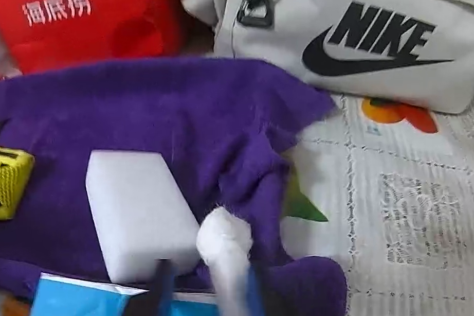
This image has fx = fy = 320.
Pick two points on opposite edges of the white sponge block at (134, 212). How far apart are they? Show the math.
True size ~ 5.4 cm
Edges: (94, 222), (186, 201)
Apparent size = sqrt((186 - 94)**2 + (222 - 201)**2) = 94 px
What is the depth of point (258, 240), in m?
0.16
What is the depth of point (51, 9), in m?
0.27
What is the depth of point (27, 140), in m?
0.27
